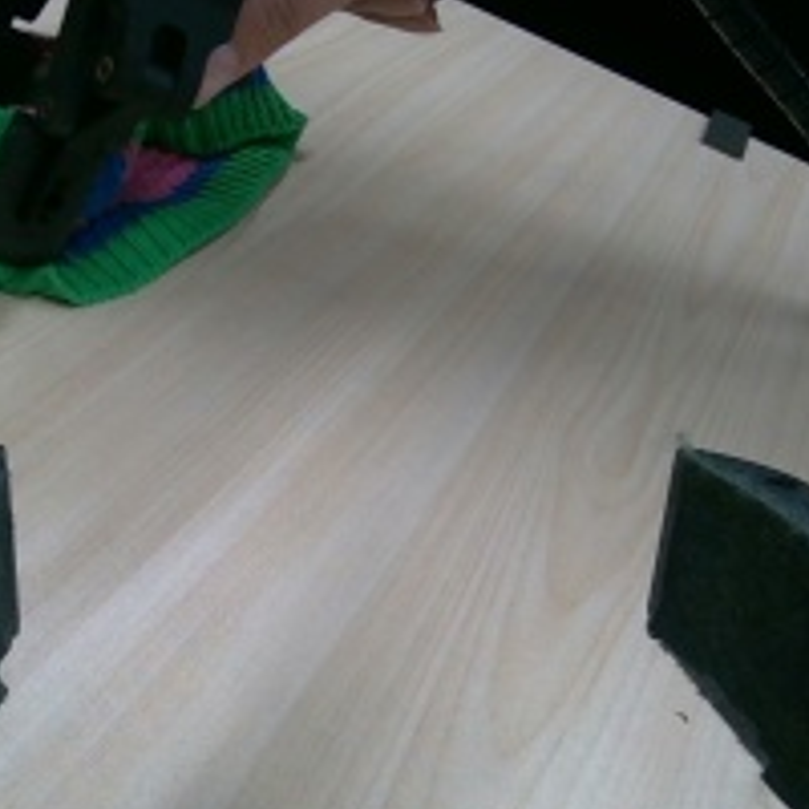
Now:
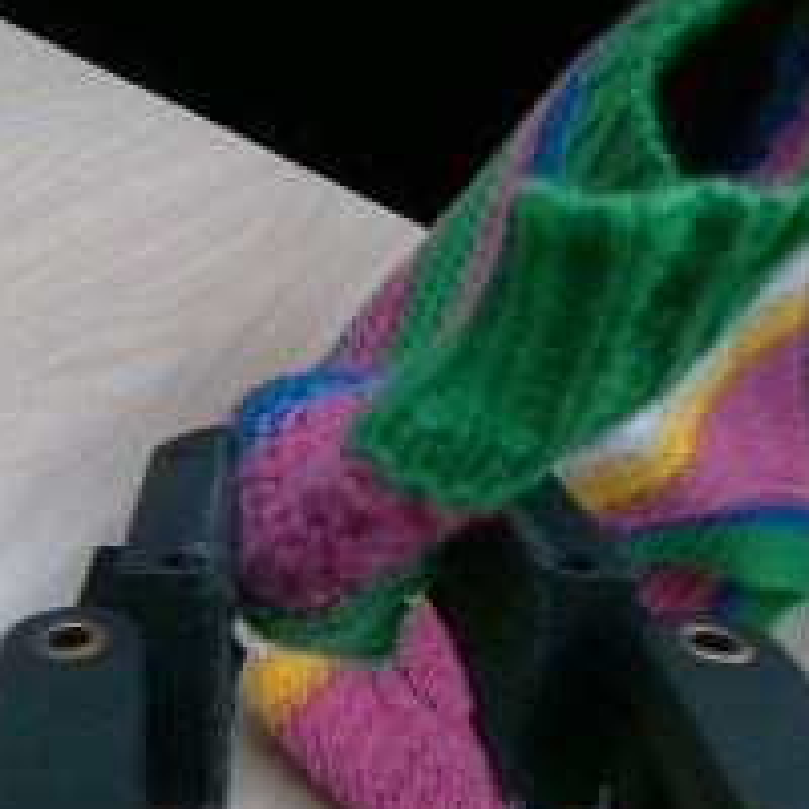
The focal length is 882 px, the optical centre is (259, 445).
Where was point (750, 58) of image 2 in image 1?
moved
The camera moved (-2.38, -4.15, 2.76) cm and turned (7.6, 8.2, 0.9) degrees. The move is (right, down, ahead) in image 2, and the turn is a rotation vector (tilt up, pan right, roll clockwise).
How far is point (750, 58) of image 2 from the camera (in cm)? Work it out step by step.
Same point in image 1: it moved, so can't triangulate
Depth by eye ~ 7.8 cm
